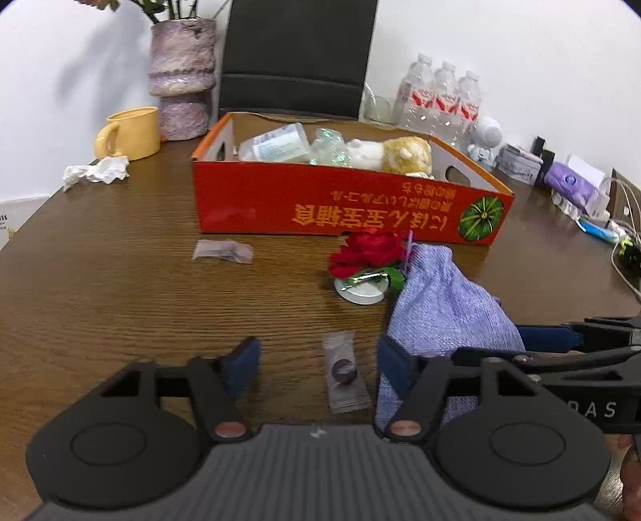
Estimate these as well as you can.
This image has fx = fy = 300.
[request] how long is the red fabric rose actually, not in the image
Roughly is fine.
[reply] 0.05 m.
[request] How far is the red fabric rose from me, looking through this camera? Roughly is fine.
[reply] 0.20 m.
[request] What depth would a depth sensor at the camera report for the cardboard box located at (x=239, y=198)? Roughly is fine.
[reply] 0.24 m.
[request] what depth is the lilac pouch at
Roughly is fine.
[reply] 0.52 m.
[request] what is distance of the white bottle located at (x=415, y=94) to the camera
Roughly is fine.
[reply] 0.53 m.
